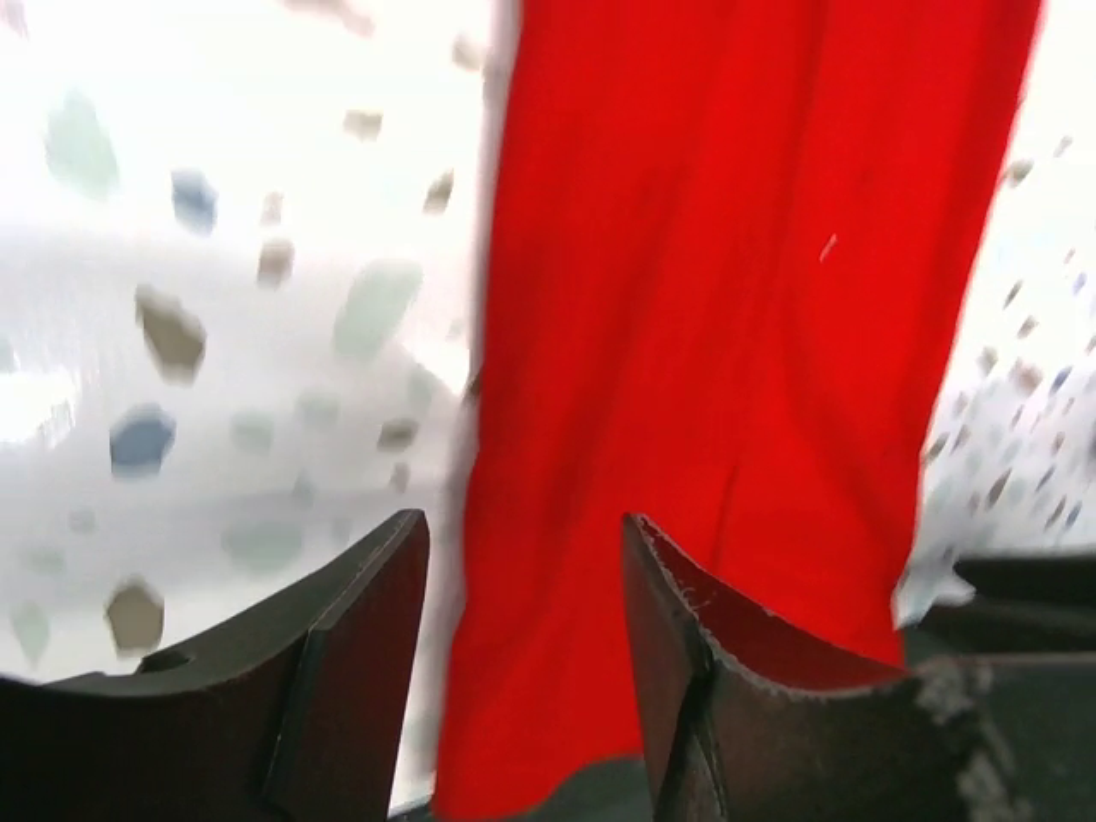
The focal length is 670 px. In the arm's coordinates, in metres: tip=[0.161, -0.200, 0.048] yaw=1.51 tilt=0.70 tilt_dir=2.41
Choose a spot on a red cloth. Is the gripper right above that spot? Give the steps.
Red cloth: at (747, 184)
Going straight down, the gripper lands at: (448, 455)
Error right in the image ≈ 0.099 m
Error up in the image ≈ 0.074 m
Image right, in the arm's axes = (cos(yaw), sin(yaw)) = (cos(1.51), sin(1.51)) = (0.061, 0.998)
Image up, in the arm's axes = (-sin(yaw), cos(yaw)) = (-0.998, 0.061)
Move = error right * image right + error up * image up = 0.099 * (0.061, 0.998) + 0.074 * (-0.998, 0.061) = (-0.068, 0.103) m
New position = tip + move = (0.161, -0.200) + (-0.068, 0.103) = (0.093, -0.097) m
Distance to move = sqrt((-0.068)^2 + 0.103^2) = 0.123 m
Lined up (within 0.02 m)? 0.123 >= 0.02, so no
